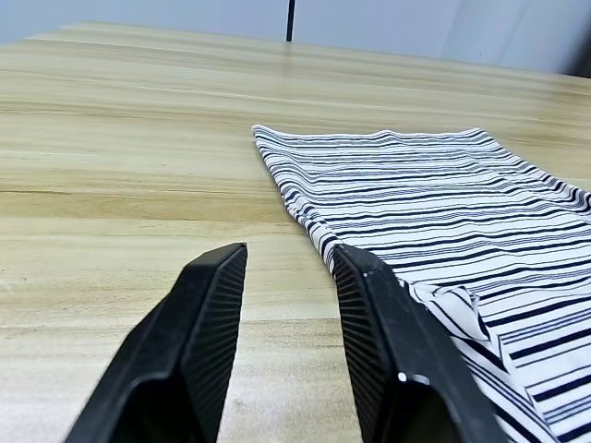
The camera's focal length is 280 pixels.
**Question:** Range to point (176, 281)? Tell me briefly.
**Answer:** Point (176, 281) has a depth from the camera of 68 mm.

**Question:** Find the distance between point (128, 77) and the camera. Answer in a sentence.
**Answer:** From the look of it, point (128, 77) is 391 mm from the camera.

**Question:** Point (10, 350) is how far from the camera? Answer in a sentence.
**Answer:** Seen from the camera, point (10, 350) lies at a depth of 120 mm.

